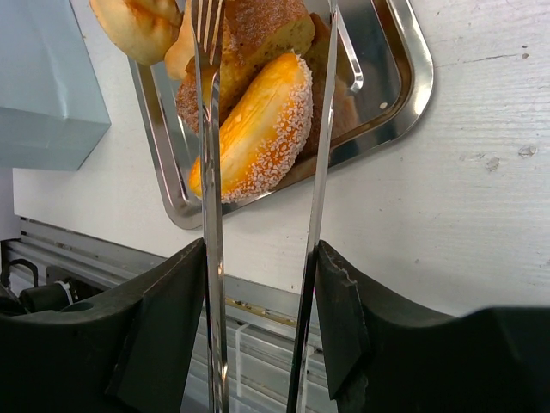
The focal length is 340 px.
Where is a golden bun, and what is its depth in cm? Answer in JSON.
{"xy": [264, 132], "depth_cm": 20.1}
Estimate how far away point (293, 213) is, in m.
0.257
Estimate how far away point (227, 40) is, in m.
0.195
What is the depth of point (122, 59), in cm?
38.2
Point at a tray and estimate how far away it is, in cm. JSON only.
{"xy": [390, 64], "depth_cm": 20.6}
